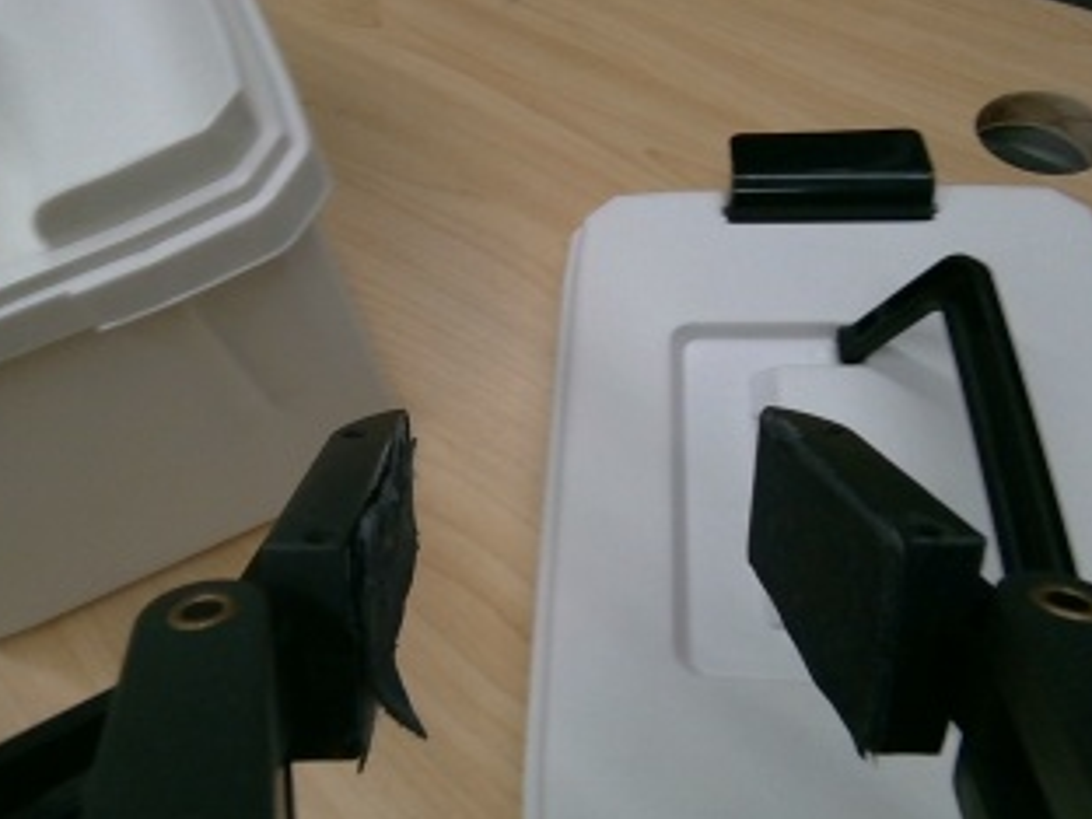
[request] For the black latch and the black handle, whose distance to the camera is larger?
[reply] the black latch
[request] how long the black latch in real life
[reply] 0.065 meters
[request] Estimate, in the real 3D scene, the distance from the black handle located at [988, 390] to the black latch located at [831, 173].
[reply] 0.127 meters
